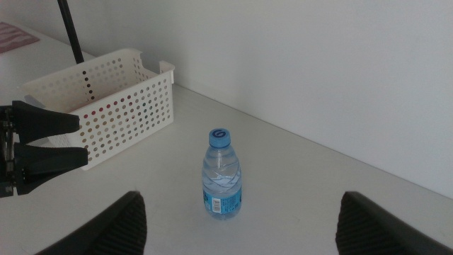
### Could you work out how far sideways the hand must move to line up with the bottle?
1.0 cm left

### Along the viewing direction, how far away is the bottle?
47.0 cm

